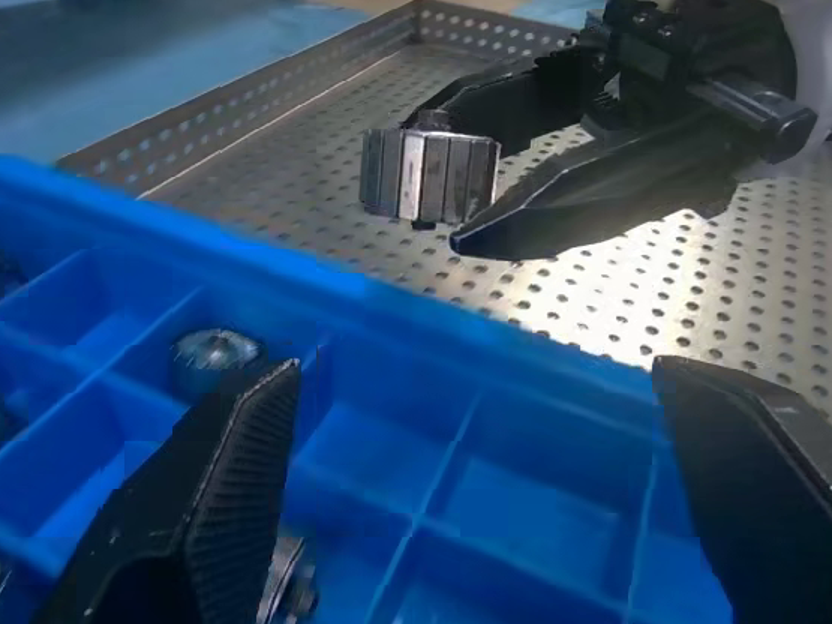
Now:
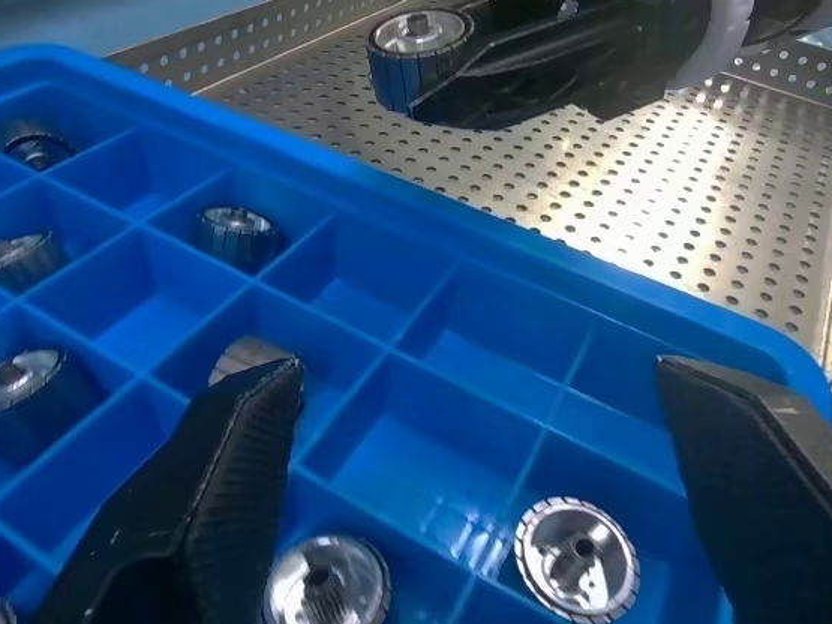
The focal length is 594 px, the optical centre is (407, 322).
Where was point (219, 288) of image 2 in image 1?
hidden
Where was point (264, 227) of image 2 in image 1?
[250, 355]
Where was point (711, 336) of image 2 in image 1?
hidden
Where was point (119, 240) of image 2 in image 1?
[76, 398]
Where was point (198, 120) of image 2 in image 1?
[166, 235]
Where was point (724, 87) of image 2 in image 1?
hidden
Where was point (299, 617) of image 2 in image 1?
out of view
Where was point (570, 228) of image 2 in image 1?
[588, 307]
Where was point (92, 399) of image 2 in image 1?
hidden
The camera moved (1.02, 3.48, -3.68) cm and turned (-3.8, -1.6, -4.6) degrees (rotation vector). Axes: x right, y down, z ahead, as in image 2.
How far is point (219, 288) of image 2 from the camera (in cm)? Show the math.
Same point in image 1: hidden, so can't triangulate
Depth ≈ 23.1 cm
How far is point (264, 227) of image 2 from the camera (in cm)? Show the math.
Same point in image 1: (250, 355)
Lens distortion: small
Without the rotation = (250, 355) rotated by (3.8, 1.6, 4.6) degrees = (267, 304)
Parallax in y = 304 - 227 = 77 px
Pixels from centre = 304 - 322 = -18 px
Depth = (focal length · move down - pixels from centre · move ahead) / parallax = (594 · 3.48 - (-18) · (-3.68)) / 77 = (2067.12 - 66.24) / 77 = 2000.88 / 77 = 26.0 cm
